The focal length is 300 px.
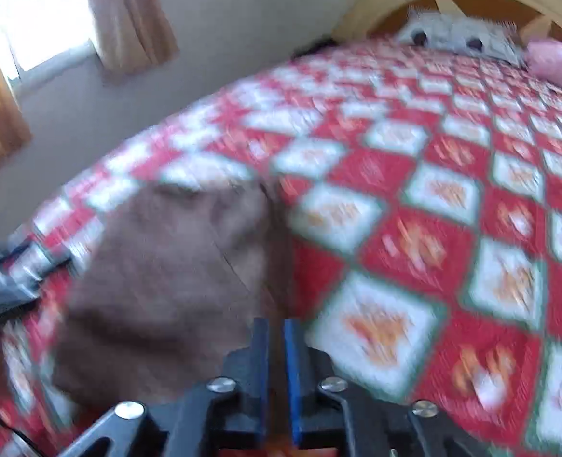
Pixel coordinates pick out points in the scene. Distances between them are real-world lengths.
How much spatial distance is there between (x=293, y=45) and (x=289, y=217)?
1.979 meters

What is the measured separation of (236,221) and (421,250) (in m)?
0.167

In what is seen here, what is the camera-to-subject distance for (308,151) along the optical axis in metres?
0.416

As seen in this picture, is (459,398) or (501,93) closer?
(459,398)

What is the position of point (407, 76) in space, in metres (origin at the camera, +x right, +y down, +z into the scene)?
(0.347, -0.423, 0.687)

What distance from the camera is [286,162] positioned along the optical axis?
40.3 centimetres

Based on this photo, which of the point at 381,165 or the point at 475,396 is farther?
the point at 381,165

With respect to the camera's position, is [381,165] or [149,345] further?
[381,165]

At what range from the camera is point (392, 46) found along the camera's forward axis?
1.101 metres

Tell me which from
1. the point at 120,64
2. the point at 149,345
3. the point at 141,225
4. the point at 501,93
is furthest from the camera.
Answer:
the point at 120,64

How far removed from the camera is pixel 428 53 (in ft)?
3.061

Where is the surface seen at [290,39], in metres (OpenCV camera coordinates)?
(0.074, -1.341, 1.796)

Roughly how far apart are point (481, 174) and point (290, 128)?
31.1cm

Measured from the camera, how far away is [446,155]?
1.144 ft

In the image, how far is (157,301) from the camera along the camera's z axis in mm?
209

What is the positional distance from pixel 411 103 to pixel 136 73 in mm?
1263

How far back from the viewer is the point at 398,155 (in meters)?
0.363

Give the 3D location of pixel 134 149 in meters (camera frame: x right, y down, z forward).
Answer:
(-0.317, -0.177, 0.578)

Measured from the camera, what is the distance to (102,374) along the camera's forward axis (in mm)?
168

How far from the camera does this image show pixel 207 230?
0.862 ft

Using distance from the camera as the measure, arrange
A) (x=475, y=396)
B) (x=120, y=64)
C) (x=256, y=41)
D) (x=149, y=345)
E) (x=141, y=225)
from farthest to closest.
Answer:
(x=256, y=41), (x=120, y=64), (x=141, y=225), (x=149, y=345), (x=475, y=396)

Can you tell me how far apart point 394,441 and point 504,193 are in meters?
0.340

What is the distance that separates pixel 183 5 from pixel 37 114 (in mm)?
917
